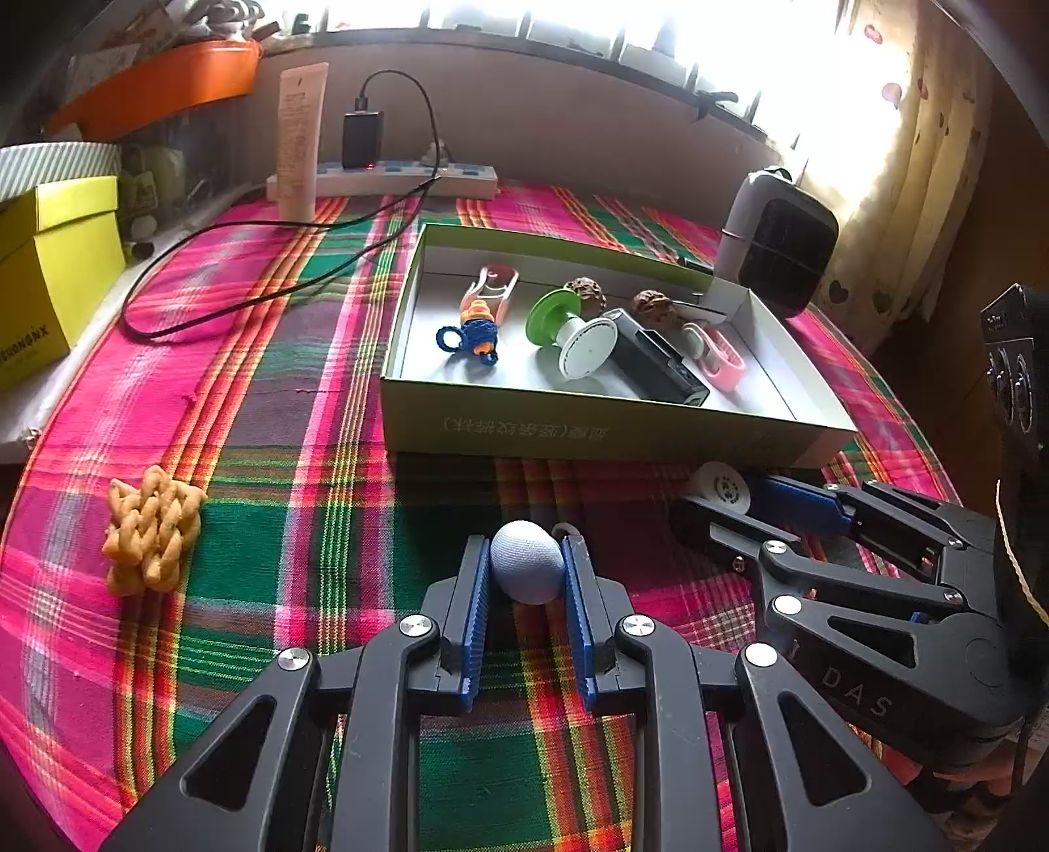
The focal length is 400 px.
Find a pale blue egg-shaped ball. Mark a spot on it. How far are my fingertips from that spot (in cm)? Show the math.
Where the fingertips would meet: at (523, 550), depth ≈ 13.1 cm
Pale blue egg-shaped ball: at (528, 561), depth ≈ 10.7 cm
Ahead = object depth − fingertip depth = 10.7 − 13.1 = -2.4 cm
Right of the fingertips ≈ 0.1 cm
Down from the fingertips ≈ -0.3 cm
Straight-line distance = √(ahead² + right² + down²) = √((-2.4)² + 0.1² + (-0.3)²) = 2.4 cm
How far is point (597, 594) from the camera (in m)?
0.09
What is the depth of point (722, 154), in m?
0.50
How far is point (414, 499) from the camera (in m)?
0.14
